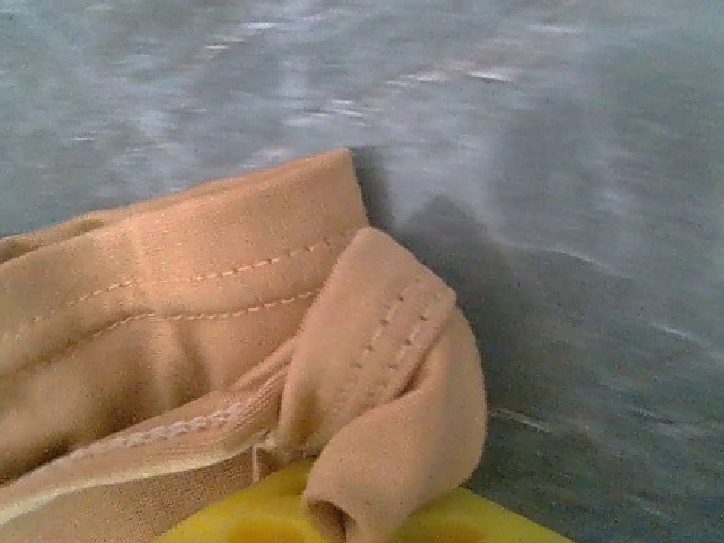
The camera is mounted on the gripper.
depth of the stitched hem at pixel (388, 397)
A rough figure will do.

7 cm.

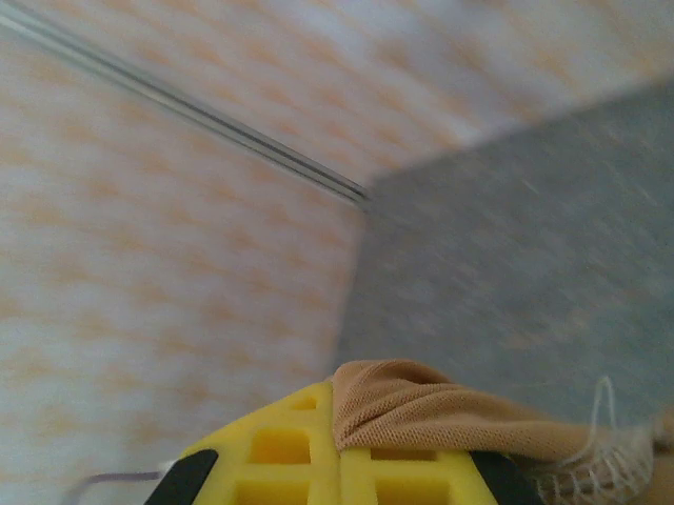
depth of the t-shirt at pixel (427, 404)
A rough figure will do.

7 cm.

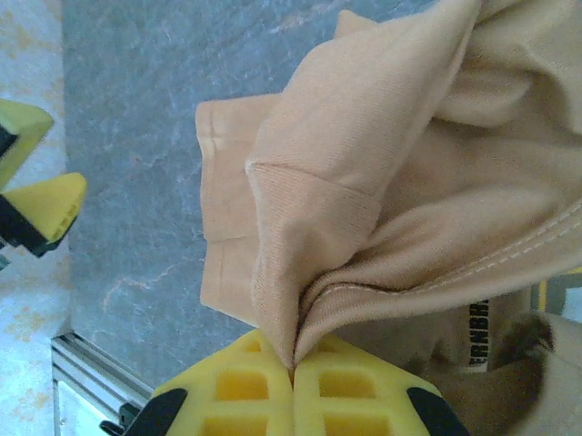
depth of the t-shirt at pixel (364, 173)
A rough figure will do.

9 cm.

